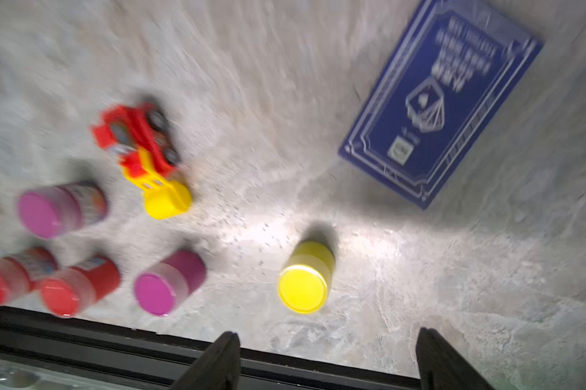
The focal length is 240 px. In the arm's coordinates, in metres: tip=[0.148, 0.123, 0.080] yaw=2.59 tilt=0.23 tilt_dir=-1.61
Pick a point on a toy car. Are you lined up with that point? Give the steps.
Toy car: pixel (132, 132)
Going straight down, the gripper lands at: (334, 263)
Error right in the image ~ -0.125 m
Error up in the image ~ 0.077 m
Image right, in the arm's axes = (cos(yaw), sin(yaw)) = (cos(2.59), sin(2.59)) = (-0.852, 0.524)
Image up, in the arm's axes = (-sin(yaw), cos(yaw)) = (-0.524, -0.852)
Move = error right * image right + error up * image up = -0.125 * (-0.852, 0.524) + 0.077 * (-0.524, -0.852) = (0.066, -0.131) m
New position = tip + move = (0.148, 0.123) + (0.066, -0.131) = (0.214, -0.008) m
Distance to move = sqrt(0.066**2 + (-0.131)**2) = 0.147 m
Lined up (within 0.02 m)? 0.147 >= 0.02, so no
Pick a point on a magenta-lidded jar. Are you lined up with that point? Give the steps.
Magenta-lidded jar: pixel (56, 210)
Going straight down, the gripper lands at: (334, 263)
Error right in the image ~ -0.182 m
Error up in the image ~ 0.031 m
Image right, in the arm's axes = (cos(yaw), sin(yaw)) = (cos(2.59), sin(2.59)) = (-0.852, 0.524)
Image up, in the arm's axes = (-sin(yaw), cos(yaw)) = (-0.524, -0.852)
Move = error right * image right + error up * image up = -0.182 * (-0.852, 0.524) + 0.031 * (-0.524, -0.852) = (0.139, -0.122) m
New position = tip + move = (0.148, 0.123) + (0.139, -0.122) = (0.287, 0.001) m
Distance to move = sqrt(0.139**2 + (-0.122)**2) = 0.185 m
Lined up (within 0.02 m)? 0.185 >= 0.02, so no
